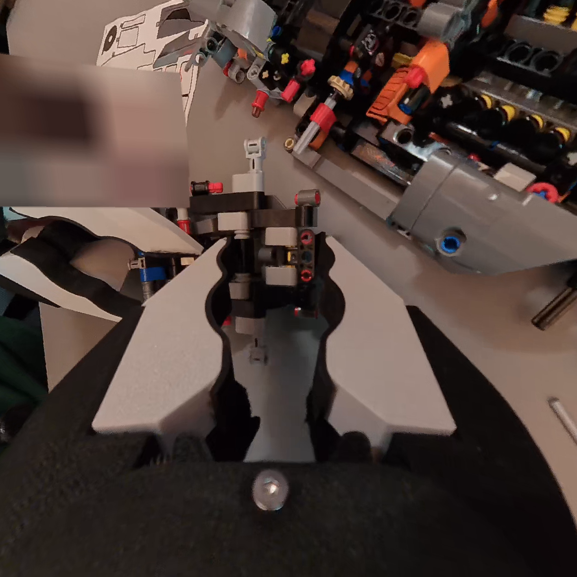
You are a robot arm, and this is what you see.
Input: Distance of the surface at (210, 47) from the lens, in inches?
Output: 6.6 inches.
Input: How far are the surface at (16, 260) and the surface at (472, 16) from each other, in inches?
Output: 8.9 inches.
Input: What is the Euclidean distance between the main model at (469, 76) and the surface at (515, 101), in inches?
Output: 0.9 inches.
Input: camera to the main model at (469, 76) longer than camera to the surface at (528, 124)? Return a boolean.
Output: True
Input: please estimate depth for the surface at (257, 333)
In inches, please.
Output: 5.8 inches.
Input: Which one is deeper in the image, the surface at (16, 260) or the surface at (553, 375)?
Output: The surface at (16, 260).
